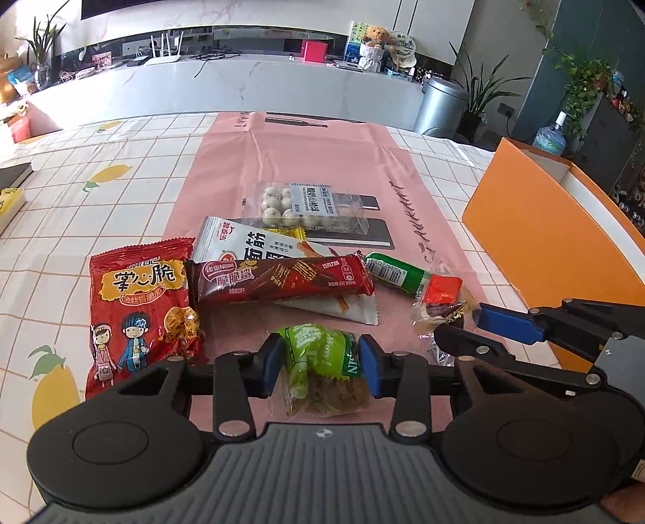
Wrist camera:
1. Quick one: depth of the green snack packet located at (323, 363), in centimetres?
That's 12.8 cm.
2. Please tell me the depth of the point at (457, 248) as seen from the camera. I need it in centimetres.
It's about 29.0 cm away.
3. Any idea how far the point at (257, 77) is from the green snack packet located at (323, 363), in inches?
63.0 in
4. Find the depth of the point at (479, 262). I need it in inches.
The point at (479, 262) sits about 11.2 in away.
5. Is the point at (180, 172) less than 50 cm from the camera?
Yes.
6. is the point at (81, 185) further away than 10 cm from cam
Yes.
